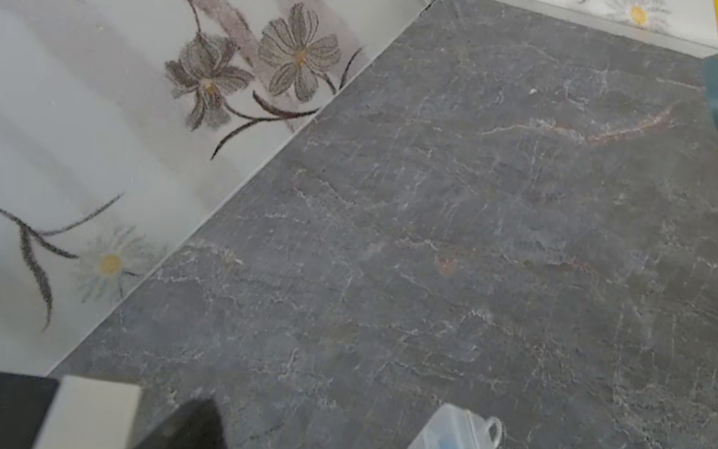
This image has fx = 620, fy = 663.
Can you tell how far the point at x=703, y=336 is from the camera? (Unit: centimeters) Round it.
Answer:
Its depth is about 39 cm.
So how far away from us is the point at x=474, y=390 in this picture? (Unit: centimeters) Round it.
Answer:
The camera is 46 cm from the point at x=474, y=390.
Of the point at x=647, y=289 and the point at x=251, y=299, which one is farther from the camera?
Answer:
I'd go with the point at x=251, y=299.
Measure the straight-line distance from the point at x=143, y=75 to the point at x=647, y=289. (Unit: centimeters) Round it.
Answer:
I'd say 54 cm.
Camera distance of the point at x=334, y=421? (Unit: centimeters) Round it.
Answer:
The depth is 51 cm.
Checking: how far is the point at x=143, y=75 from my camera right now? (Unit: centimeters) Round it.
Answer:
Looks like 71 cm.
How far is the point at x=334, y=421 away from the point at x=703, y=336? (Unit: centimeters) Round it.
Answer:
~27 cm
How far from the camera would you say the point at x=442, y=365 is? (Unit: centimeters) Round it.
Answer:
Roughly 49 cm.
